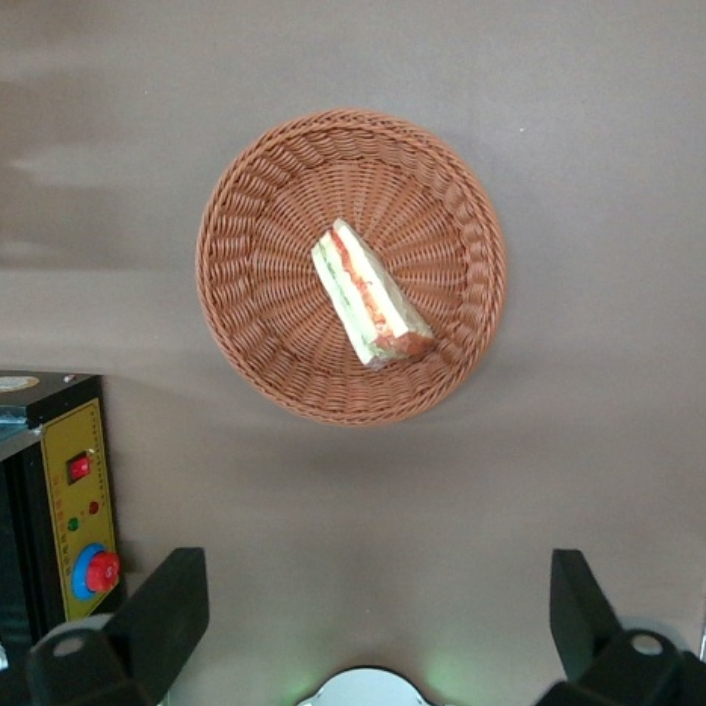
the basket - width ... 29.1 centimetres.
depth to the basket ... 57.4 centimetres.
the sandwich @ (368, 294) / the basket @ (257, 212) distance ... 15.9 centimetres.
